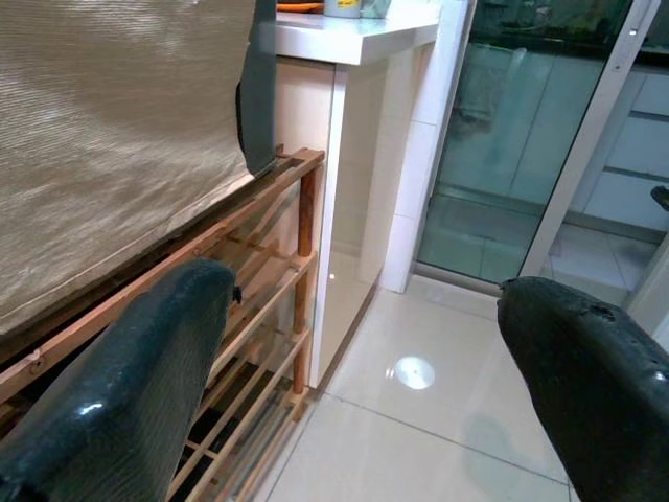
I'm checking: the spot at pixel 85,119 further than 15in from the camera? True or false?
false
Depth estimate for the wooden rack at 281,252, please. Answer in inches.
about 28.2in
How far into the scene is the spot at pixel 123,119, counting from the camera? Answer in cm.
about 30.1cm
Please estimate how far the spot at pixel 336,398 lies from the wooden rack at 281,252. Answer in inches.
about 18.0in
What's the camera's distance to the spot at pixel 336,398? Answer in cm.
about 99.9cm
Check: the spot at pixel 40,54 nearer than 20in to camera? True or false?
true
